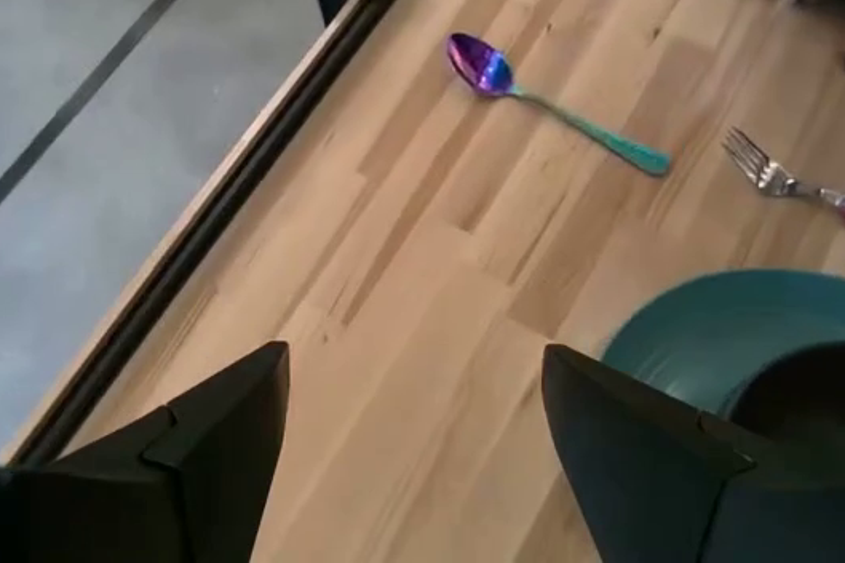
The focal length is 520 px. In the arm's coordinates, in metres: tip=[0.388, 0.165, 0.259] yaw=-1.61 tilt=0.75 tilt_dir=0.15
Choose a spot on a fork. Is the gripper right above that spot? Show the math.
Fork: at (770, 178)
Going straight down, the gripper lands at: (461, 452)
Gap right in the picture ≈ 0.240 m
Gap up in the picture ≈ 0.191 m
Picture right, in the arm's axes = (cos(yaw), sin(yaw)) = (cos(-1.61), sin(-1.61)) = (-0.039, -0.999)
Picture up, in the arm's axes = (-sin(yaw), cos(yaw)) = (0.999, -0.039)
Move = gap right × picture right + gap up × picture up = 0.240 × (-0.039, -0.999) + 0.191 × (0.999, -0.039) = (0.181, -0.247) m
New position = tip + move = (0.388, 0.165) + (0.181, -0.247) = (0.569, -0.082) m
Distance to move = √(0.181² + (-0.247)²) = 0.306 m
Lined up (within 0.02 m)? 0.306 ≥ 0.02, so no
